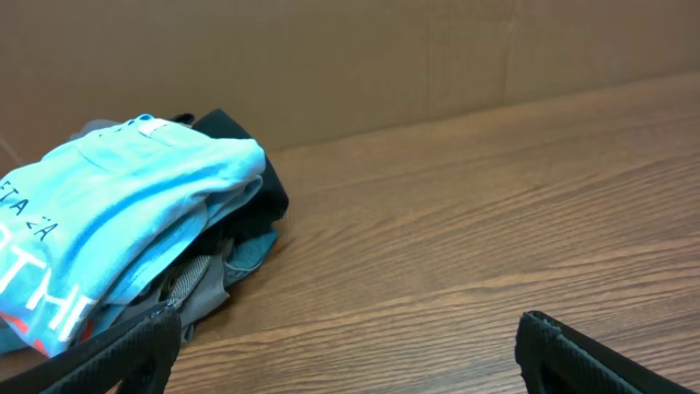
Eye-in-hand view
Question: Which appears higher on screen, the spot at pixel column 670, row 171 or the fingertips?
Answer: In the photo, the spot at pixel column 670, row 171 appears higher than the fingertips.

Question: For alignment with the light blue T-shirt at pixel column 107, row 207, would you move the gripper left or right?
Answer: Relative to the gripper, the light blue T-shirt at pixel column 107, row 207 is on the left.

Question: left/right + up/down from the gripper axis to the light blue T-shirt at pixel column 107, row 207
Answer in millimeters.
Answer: To center the light blue T-shirt at pixel column 107, row 207 on the tool axis, the gripper moves 170 mm to the left and 43 mm down.

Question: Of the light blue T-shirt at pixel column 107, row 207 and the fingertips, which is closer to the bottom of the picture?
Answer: The fingertips are nearer the bottom of the picture than the light blue T-shirt at pixel column 107, row 207.

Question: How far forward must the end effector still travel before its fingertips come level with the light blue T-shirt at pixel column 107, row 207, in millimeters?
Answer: The along-axis distance from the fingertips to the light blue T-shirt at pixel column 107, row 207 works out to 148 mm.

